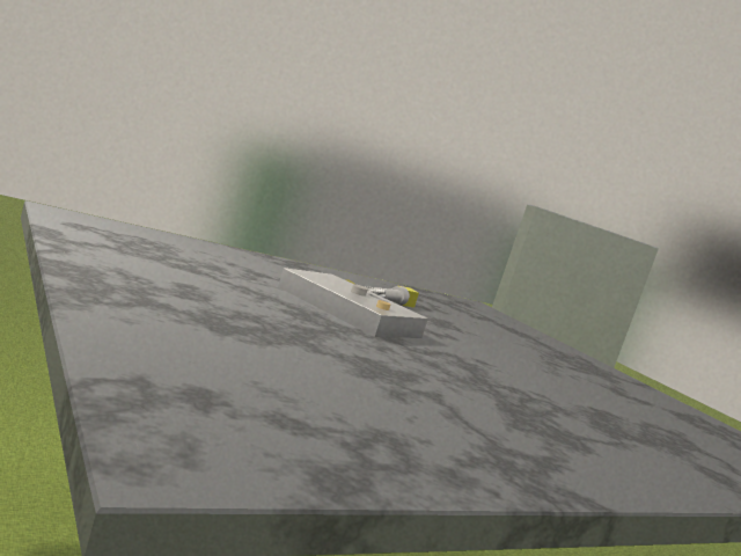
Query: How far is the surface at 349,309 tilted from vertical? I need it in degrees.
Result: roughly 0°
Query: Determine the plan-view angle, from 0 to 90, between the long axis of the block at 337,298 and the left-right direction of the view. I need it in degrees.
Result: roughly 41°
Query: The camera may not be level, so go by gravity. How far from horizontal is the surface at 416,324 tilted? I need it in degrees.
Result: roughly 90°
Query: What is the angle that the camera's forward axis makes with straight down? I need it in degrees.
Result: roughly 82°
